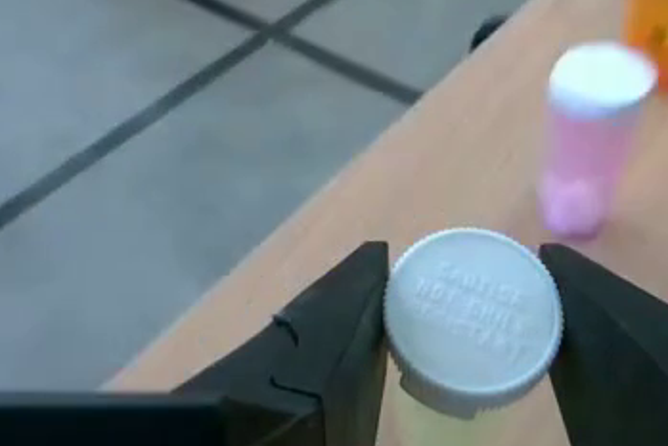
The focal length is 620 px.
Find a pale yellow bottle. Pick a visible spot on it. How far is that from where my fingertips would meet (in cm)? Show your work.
Where the fingertips would meet: pixel (475, 275), depth: about 11.0 cm
Pale yellow bottle: pixel (469, 332), depth: about 8.9 cm
Ahead = object depth - fingertip depth = 8.9 - 11.0 = -2.1 cm
Right of the fingertips: about -0.3 cm
Down from the fingertips: about 0.5 cm
Total distance = sqrt(ahead^2 + right^2 + down^2) = sqrt((-2.1)^2 + (-0.3)^2 + 0.5^2) = 2.2 cm
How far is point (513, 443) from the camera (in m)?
0.16
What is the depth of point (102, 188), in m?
1.51
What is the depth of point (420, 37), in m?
1.92
